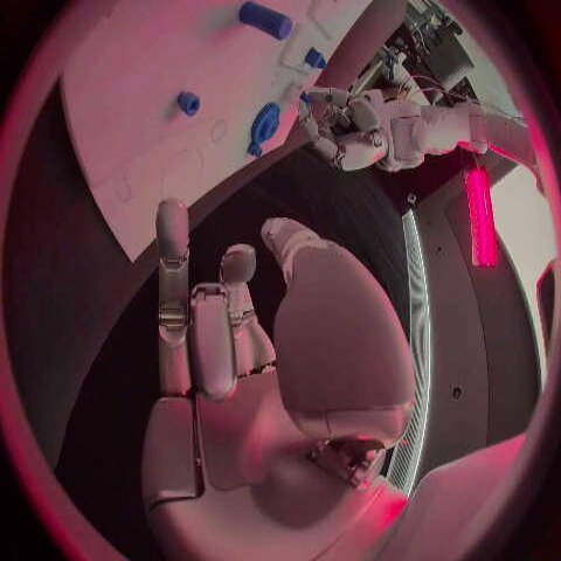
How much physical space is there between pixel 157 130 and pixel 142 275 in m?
0.19

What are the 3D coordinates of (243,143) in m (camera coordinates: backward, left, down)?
(-0.206, 0.050, -0.170)

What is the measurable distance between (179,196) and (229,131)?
3.59 inches

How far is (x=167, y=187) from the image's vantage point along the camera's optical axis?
5.20 inches

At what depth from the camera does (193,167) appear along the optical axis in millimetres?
150

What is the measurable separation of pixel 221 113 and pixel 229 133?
0.127 feet

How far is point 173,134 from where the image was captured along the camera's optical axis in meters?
0.09

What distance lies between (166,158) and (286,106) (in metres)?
0.23

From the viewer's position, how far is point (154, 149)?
8.7cm

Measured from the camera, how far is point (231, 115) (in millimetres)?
139

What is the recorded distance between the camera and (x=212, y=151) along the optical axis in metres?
0.16

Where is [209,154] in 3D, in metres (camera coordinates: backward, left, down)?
(-0.160, 0.082, -0.123)

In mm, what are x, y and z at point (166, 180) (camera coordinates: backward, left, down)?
(-124, 111, -81)

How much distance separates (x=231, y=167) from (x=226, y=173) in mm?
13

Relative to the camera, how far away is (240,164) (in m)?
0.25

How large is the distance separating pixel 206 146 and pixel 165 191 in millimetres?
61

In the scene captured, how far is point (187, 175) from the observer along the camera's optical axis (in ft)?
0.49

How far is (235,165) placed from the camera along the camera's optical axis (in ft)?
0.77
